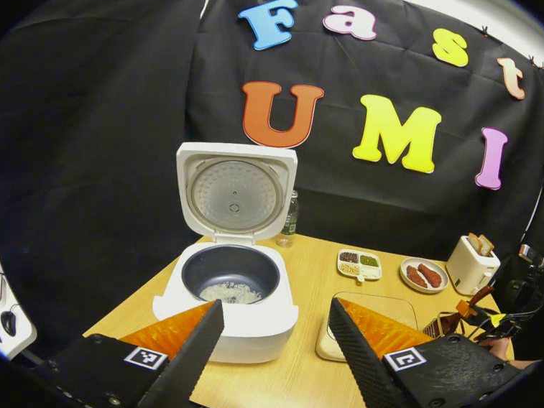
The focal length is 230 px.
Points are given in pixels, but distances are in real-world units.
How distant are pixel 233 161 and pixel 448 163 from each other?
781 mm

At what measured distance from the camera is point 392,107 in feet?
2.19

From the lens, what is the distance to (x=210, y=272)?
19.32 inches

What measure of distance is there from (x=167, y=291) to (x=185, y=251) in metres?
0.15

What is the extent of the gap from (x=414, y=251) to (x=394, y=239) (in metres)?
0.12

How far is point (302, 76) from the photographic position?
721mm

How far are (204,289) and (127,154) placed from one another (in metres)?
0.59

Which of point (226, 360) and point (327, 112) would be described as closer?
point (226, 360)

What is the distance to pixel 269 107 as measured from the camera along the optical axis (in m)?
0.79

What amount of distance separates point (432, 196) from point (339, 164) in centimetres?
39.6

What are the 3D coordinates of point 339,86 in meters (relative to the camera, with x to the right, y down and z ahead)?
(0.238, -0.484, 0.700)

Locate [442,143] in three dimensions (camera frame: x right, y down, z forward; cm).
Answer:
(62.7, -25.8, 64.6)

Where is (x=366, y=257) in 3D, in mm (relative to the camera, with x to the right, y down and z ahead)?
(305, 198, 676)

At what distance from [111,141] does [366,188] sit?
924mm

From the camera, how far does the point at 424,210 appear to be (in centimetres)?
74.2

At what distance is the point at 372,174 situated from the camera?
2.496ft

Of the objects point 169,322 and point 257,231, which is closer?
point 169,322

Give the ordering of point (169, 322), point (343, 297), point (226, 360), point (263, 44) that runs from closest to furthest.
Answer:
1. point (169, 322)
2. point (226, 360)
3. point (343, 297)
4. point (263, 44)

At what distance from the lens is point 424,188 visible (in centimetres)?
71.8

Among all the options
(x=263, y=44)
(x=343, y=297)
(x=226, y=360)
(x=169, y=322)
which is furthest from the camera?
(x=263, y=44)

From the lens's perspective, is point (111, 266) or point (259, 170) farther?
point (111, 266)

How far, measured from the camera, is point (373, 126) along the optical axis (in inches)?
28.01

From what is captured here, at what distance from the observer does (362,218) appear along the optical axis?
32.01 inches
